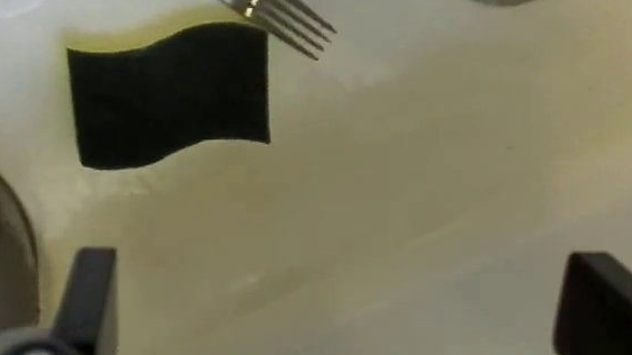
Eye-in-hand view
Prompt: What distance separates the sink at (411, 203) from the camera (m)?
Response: 0.561 metres

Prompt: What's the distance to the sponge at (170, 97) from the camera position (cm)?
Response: 48.9 centimetres

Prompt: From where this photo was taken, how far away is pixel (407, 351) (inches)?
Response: 23.4 inches

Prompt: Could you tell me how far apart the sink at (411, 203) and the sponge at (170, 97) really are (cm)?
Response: 17.8 centimetres

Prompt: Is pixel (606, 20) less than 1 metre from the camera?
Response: Yes

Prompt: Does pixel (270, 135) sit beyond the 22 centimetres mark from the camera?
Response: Yes

